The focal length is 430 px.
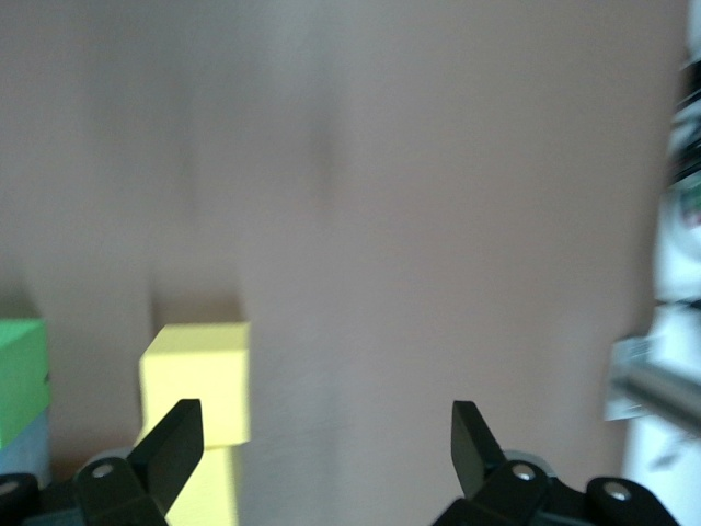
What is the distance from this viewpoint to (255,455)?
0.337m

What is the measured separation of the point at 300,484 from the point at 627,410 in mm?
318

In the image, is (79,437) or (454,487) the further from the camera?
(454,487)

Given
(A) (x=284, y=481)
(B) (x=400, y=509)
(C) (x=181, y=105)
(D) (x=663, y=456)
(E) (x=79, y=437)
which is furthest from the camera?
(D) (x=663, y=456)

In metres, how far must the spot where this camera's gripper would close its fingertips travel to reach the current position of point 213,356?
0.108

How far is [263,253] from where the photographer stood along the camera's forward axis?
1.024ft

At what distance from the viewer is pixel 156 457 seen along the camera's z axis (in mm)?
117

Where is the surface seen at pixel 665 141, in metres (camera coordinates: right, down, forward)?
(0.275, -0.111, 0.371)

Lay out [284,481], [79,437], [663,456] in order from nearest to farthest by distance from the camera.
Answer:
1. [79,437]
2. [284,481]
3. [663,456]

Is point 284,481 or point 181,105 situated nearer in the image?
point 181,105

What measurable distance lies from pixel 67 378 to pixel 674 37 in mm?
549

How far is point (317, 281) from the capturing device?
324mm

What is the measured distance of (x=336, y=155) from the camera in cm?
31.2

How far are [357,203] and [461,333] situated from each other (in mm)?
141

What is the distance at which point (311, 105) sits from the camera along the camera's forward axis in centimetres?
30.2

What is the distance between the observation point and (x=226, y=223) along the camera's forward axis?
30.3 cm

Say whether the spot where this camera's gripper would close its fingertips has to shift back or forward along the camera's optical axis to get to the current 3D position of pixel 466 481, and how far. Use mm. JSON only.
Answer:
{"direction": "back", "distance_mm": 36}

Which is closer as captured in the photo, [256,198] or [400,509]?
[256,198]

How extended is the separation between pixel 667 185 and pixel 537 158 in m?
0.137

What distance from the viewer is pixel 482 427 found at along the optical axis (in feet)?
0.418

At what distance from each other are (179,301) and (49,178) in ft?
0.375

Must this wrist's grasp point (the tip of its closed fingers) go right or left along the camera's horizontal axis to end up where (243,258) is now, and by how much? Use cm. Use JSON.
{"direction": "left", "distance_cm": 7.0}

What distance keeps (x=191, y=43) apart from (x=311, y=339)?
224 mm

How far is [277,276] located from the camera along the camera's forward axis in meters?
0.317

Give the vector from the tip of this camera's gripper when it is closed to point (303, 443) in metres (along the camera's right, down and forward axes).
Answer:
(-0.030, 0.080, 0.179)

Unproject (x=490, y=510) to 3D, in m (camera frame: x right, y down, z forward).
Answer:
(0.027, 0.049, 0.085)

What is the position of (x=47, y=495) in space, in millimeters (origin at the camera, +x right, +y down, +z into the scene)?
(-74, 55, 102)
